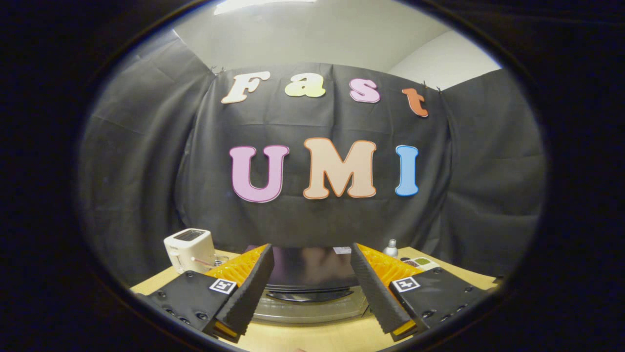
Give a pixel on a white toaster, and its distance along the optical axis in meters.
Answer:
(190, 249), 0.315 meters

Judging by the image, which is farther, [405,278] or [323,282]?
[323,282]

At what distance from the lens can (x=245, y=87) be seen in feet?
2.448

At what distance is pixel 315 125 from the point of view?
0.719 metres

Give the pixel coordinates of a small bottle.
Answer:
[390,248]

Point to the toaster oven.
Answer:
[312, 278]

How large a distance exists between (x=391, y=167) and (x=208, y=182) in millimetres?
924

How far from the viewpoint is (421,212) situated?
738 mm

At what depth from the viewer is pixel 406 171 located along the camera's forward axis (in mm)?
741

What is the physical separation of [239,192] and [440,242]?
1.251 meters

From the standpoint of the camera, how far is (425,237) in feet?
2.542

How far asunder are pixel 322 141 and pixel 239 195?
486 millimetres

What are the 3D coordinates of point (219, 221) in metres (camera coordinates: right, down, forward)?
(-0.473, 0.219, 0.670)

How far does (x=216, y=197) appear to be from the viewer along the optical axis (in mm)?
675

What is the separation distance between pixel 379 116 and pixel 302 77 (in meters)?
0.529

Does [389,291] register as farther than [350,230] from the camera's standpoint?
No

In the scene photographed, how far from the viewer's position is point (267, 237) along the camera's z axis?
679 millimetres

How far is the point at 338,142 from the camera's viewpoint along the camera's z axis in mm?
719

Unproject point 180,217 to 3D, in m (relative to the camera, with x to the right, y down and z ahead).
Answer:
(-0.756, 0.226, 0.636)

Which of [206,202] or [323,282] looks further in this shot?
[206,202]
